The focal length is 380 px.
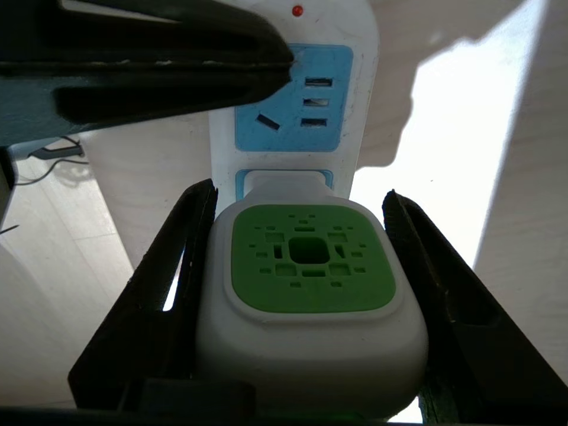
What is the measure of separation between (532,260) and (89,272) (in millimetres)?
1323

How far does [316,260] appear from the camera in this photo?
0.09 metres

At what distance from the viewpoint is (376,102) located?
16.9 centimetres

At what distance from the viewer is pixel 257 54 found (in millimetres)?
109

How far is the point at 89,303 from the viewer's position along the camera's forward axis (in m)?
1.35

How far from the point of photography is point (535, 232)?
216 millimetres

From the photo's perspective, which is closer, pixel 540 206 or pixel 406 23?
pixel 406 23

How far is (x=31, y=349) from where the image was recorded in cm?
147.6

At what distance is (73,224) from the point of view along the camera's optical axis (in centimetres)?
115.1

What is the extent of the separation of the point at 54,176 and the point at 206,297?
116.9 cm

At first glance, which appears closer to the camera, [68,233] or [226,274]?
[226,274]

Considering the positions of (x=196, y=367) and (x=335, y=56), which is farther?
(x=335, y=56)

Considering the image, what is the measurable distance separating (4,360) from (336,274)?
6.327 feet

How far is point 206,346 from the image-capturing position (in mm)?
70

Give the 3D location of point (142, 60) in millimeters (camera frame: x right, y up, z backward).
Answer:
(-35, 38, -94)

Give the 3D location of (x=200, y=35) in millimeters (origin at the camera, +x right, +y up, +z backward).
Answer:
(-22, 47, -100)

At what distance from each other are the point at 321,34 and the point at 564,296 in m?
0.24
